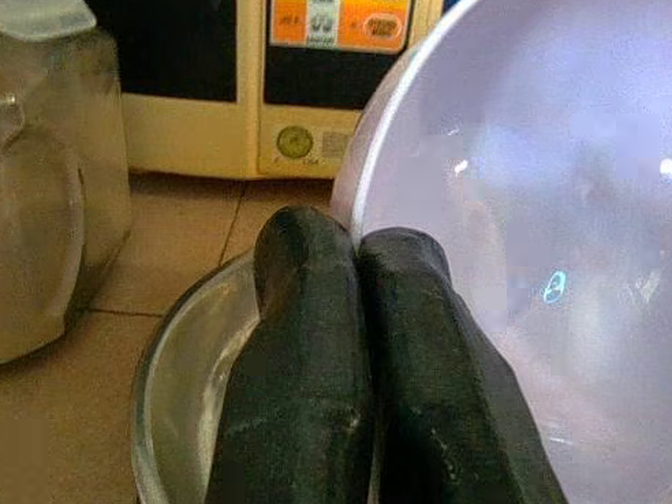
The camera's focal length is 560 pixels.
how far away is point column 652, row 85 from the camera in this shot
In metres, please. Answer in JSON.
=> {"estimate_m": 0.158}
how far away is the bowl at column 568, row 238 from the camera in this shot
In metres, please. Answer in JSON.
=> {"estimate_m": 0.179}
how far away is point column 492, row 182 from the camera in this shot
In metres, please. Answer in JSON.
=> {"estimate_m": 0.169}
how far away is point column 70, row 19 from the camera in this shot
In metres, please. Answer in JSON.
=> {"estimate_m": 0.166}
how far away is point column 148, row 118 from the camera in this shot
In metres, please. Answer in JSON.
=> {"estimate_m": 0.279}
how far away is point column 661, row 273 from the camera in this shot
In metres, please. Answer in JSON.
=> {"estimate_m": 0.175}
